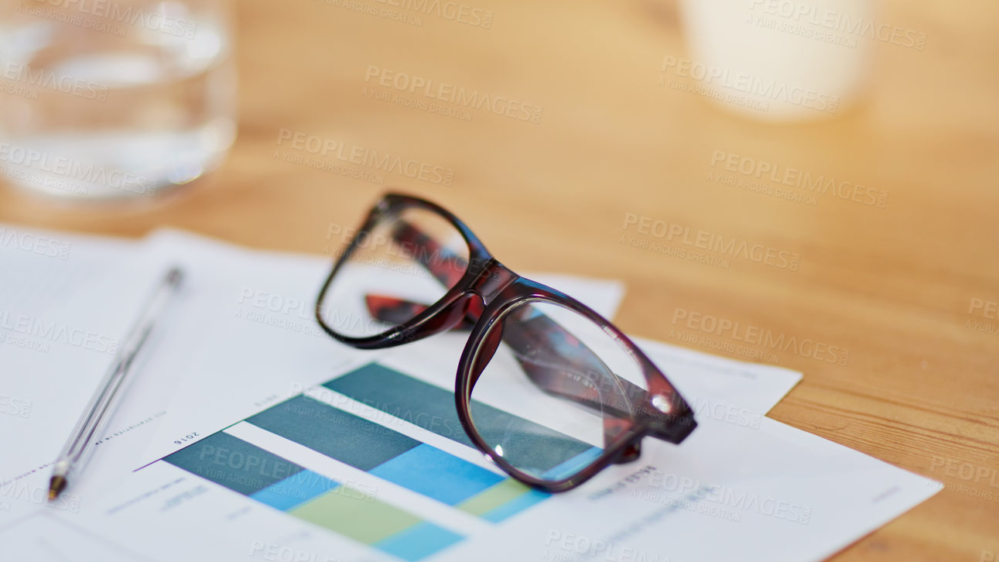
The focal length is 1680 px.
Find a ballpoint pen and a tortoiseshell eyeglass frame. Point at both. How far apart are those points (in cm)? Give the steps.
Ballpoint pen: at (111, 388), depth ≈ 56.5 cm
Tortoiseshell eyeglass frame: at (482, 322), depth ≈ 54.5 cm
Gap in the image plane ≈ 12.5 cm
Depth gap = 56.5 − 54.5 = 2.0 cm
Distance = √(gap in the image plane² + depth gap²) = √(12.5² + 2.0²) = 12.7 cm
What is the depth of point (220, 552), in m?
0.498
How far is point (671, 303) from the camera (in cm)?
62.1
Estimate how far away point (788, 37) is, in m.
0.697
